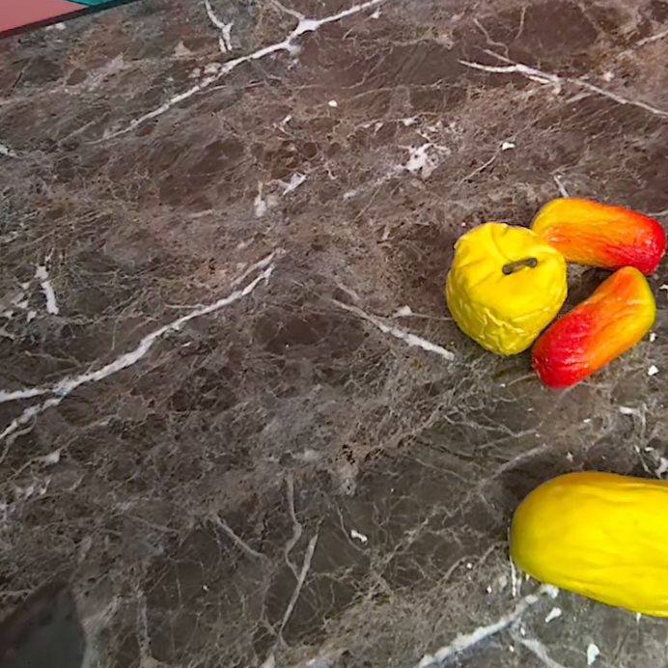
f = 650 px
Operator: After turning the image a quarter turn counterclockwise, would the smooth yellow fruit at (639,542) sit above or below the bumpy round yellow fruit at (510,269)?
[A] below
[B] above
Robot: B
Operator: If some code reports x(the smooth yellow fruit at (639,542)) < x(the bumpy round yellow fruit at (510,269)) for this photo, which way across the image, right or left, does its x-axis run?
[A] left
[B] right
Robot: A
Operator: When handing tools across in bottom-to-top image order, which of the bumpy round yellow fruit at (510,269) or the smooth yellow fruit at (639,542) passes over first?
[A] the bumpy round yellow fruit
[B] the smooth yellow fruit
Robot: B
